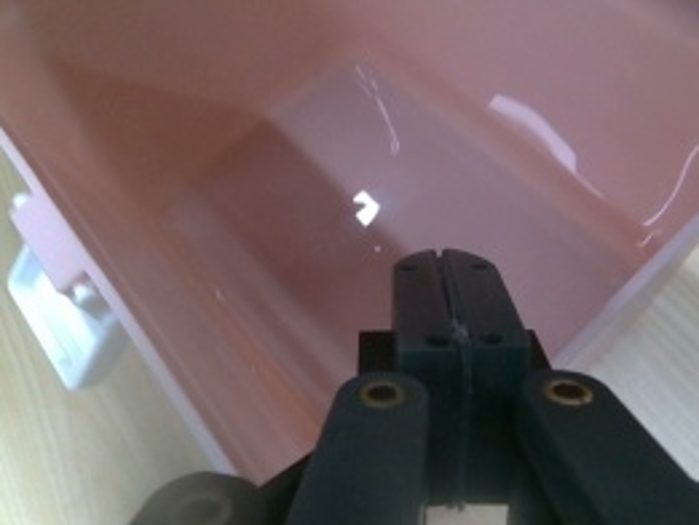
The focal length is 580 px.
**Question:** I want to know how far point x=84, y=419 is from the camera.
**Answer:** about 26.9 cm

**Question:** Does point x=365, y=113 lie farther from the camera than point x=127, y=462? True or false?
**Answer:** true

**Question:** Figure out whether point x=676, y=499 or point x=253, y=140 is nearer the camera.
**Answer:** point x=676, y=499

